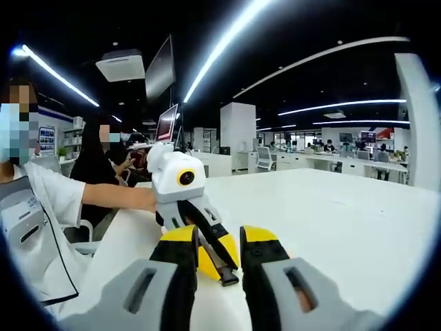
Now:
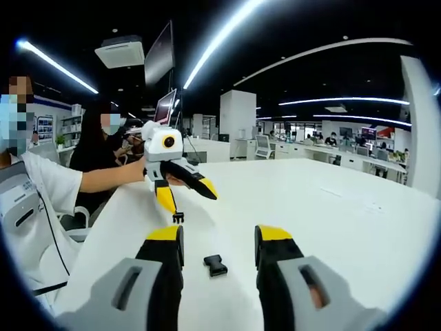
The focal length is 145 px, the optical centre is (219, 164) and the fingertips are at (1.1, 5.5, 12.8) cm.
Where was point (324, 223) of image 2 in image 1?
[328, 231]
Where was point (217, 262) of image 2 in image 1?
[228, 272]
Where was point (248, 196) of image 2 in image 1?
[253, 208]
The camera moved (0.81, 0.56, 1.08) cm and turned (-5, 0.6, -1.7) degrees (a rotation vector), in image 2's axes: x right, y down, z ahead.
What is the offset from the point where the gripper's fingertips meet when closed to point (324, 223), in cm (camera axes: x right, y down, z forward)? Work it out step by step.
In image 1: (328, 231)
Lens distortion: too large to triangulate
Depth by eye ≈ 19.6 cm
Right of the camera ≈ 19.1 cm
Down from the camera ≈ 10.9 cm
Offset = (right, down, depth) − fingertips = (19.1, 10.9, 19.6) − (1.1, 5.5, 12.8) = (18.0, 5.4, 6.8) cm
Is that point where the fingertips would close? no
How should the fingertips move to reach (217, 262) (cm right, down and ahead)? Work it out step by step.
In image 1: (228, 272)
Lens distortion: too large to triangulate
Depth by eye ≈ 13.3 cm
Right of the camera ≈ -0.3 cm
Down from the camera ≈ 10.8 cm
Offset = (right, down, depth) − fingertips = (-0.3, 10.8, 13.3) − (1.1, 5.5, 12.8) = (-1.4, 5.3, 0.5) cm
Is that point where the fingertips would close? no
